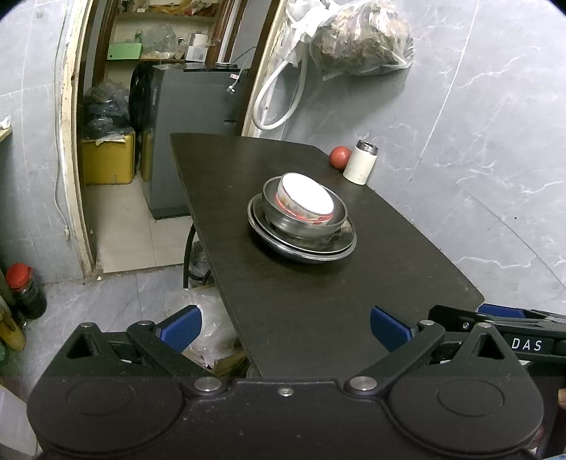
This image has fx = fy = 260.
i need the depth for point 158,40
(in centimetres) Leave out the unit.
134.0
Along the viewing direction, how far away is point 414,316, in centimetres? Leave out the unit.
32.9
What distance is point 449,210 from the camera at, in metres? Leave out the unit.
0.499
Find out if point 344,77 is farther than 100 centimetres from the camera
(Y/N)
N
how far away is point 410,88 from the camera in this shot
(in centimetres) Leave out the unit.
52.2
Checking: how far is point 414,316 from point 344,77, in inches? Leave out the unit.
28.6
